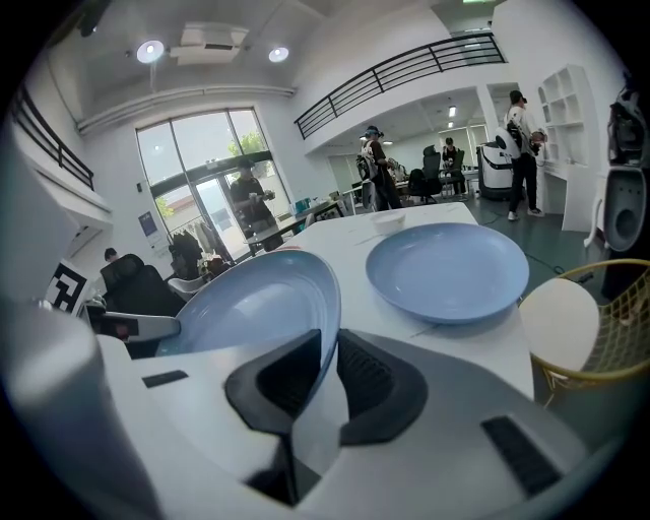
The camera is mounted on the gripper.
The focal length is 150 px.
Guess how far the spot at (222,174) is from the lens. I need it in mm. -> Roughly 3254mm.
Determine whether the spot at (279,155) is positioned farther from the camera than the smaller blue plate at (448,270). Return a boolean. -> True
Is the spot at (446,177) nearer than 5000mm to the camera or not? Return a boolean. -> True
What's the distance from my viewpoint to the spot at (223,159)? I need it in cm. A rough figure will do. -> Somewhere near 317cm.
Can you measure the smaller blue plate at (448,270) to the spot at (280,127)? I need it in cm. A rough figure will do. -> That's roughly 597cm.
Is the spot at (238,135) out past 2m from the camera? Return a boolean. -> True
